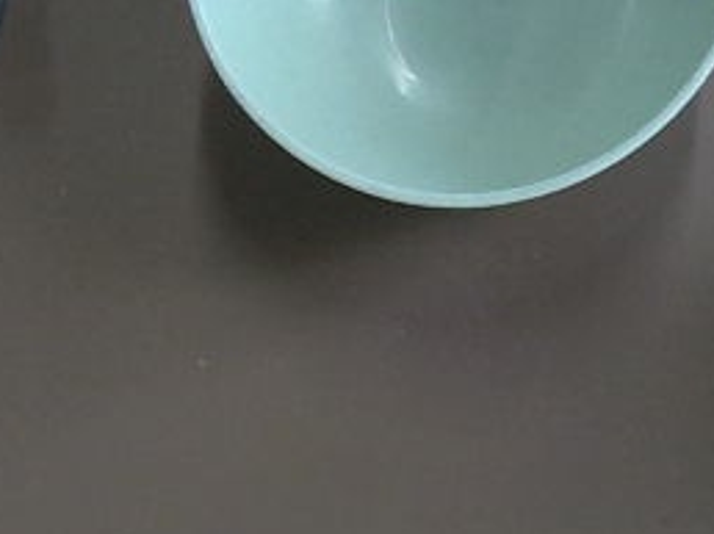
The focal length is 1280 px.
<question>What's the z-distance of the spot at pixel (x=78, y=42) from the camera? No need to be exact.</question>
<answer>38 cm</answer>
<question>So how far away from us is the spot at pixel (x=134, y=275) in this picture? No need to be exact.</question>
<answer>37 cm</answer>
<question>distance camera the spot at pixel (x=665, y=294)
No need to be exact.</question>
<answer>34 cm</answer>
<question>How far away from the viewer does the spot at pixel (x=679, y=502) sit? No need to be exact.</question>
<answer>33 cm</answer>
